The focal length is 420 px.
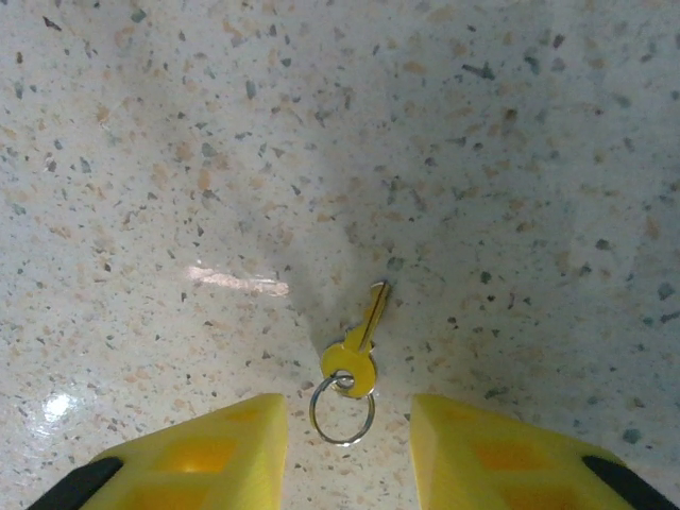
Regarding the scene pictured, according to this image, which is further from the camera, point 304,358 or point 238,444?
point 304,358

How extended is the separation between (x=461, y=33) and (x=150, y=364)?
4.32 inches

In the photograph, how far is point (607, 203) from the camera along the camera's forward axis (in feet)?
0.237

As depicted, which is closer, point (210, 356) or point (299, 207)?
point (299, 207)

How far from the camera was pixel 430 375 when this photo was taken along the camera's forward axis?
3.70 inches

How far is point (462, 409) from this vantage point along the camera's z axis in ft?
0.265

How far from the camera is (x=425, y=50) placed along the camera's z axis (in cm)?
7.0

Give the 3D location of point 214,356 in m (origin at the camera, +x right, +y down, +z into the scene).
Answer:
(-0.033, 0.025, 0.108)

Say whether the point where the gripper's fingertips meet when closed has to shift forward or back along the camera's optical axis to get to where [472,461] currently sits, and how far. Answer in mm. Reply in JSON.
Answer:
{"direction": "back", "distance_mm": 30}

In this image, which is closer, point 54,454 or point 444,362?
point 444,362

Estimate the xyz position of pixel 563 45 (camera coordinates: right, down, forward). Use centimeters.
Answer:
(3.5, -3.4, 6.5)

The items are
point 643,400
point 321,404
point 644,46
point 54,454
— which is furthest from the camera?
point 54,454

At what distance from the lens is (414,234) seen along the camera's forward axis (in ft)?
0.271

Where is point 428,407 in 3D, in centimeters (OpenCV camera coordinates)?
(1.7, 2.9, 8.1)

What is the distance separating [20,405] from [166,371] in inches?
2.59

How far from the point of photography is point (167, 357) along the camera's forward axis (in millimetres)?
113

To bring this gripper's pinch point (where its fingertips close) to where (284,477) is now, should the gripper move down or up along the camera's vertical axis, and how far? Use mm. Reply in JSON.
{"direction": "down", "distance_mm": 28}

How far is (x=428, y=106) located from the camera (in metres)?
0.073

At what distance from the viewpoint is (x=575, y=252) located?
76 millimetres

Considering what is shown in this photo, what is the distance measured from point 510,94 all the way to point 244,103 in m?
0.049

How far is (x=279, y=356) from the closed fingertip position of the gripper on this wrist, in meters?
0.022

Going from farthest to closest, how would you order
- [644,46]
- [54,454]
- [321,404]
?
[54,454]
[321,404]
[644,46]

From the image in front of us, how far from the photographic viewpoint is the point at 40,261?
0.364ft

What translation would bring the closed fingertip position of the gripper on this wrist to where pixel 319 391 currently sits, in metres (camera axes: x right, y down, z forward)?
(-0.007, -0.003, 0.008)

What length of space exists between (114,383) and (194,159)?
7.6cm

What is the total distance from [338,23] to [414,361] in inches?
2.75
